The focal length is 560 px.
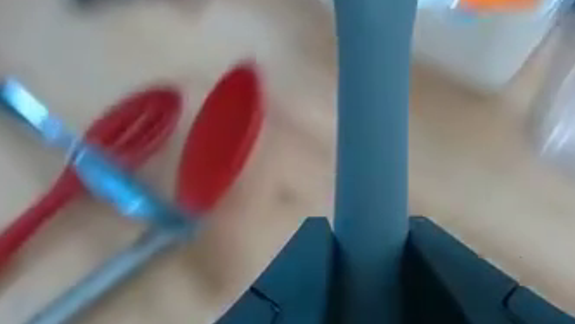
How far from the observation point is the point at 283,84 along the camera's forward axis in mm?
402

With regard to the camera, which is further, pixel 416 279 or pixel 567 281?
pixel 567 281

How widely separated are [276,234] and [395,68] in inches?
9.95

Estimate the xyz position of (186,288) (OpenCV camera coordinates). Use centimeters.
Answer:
(-5.6, 7.1, 32.3)

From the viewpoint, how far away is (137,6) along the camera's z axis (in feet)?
1.495

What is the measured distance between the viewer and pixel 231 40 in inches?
16.90

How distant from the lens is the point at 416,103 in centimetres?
38.6

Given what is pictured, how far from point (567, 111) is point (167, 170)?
0.887 ft

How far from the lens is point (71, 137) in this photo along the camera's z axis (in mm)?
380

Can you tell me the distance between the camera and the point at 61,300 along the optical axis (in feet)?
1.014

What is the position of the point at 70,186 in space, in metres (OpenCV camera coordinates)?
(-0.130, 0.014, 0.348)

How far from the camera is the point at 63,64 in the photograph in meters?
0.426

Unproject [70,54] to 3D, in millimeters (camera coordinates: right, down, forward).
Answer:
(-162, -81, 431)

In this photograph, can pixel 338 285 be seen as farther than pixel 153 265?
No

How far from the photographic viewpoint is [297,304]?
7.1 cm

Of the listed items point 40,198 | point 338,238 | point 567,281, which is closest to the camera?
point 338,238

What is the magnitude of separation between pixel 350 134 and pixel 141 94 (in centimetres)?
31.2

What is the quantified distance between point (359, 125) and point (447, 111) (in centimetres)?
30.2

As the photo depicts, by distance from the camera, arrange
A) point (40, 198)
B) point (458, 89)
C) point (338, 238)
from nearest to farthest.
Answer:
point (338, 238)
point (40, 198)
point (458, 89)

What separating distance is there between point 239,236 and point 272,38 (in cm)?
16.4

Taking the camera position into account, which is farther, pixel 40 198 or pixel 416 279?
pixel 40 198

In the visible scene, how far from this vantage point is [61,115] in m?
0.399
